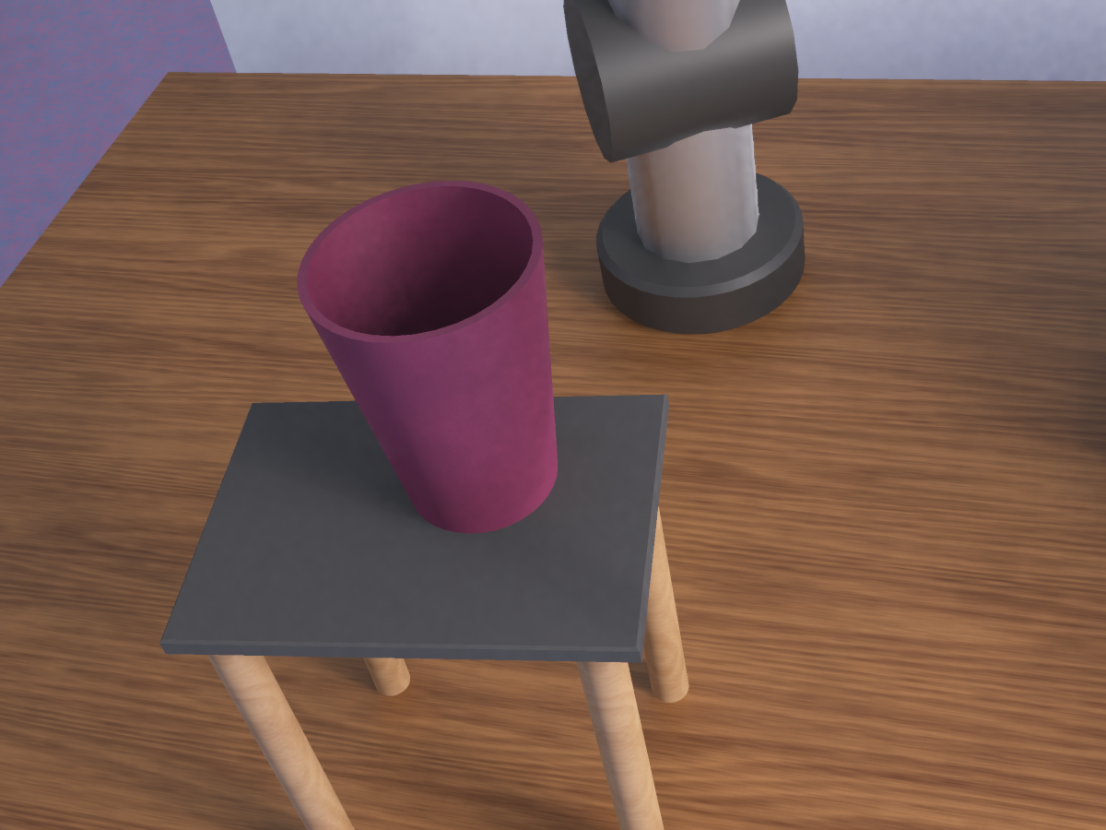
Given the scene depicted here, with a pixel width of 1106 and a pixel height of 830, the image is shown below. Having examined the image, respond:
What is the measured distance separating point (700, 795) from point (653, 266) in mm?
308

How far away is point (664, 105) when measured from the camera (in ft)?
2.305

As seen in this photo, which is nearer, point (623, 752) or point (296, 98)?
point (623, 752)

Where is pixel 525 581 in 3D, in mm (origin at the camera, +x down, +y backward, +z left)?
(55, -474, 9)

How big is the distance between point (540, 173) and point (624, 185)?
0.060 m

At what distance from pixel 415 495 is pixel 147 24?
8.051ft

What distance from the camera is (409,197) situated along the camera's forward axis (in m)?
0.467

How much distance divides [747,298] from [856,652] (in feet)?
0.733

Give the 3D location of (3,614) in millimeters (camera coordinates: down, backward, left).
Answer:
(103, -739, 283)

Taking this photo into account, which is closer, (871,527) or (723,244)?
(871,527)

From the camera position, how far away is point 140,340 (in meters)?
0.879

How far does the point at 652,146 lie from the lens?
2.395 feet

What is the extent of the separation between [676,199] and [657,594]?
0.855 feet

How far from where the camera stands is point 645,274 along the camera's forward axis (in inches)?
31.13

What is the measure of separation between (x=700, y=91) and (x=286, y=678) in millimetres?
346

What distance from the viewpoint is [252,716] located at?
1.688 ft

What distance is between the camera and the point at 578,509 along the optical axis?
0.492m

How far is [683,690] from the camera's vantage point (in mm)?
635

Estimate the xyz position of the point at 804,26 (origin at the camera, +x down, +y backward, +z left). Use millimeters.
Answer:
(-284, -1049, -184)

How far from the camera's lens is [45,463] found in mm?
815

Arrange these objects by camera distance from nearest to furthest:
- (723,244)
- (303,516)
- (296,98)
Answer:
1. (303,516)
2. (723,244)
3. (296,98)

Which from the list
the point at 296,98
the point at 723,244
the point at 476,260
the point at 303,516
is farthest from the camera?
the point at 296,98
